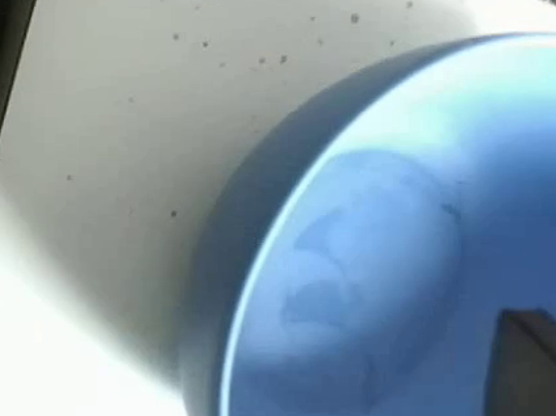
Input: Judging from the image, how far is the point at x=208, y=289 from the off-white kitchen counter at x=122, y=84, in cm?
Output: My estimate is 6.5 cm.
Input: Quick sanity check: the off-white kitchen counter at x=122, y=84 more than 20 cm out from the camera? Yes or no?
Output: Yes.
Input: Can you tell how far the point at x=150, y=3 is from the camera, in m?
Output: Roughly 0.273 m from the viewpoint.
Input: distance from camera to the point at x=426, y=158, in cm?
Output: I'd say 32.9 cm.
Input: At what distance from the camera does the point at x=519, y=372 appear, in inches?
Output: 6.4 in from the camera.
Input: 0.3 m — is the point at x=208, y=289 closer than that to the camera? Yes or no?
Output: Yes.
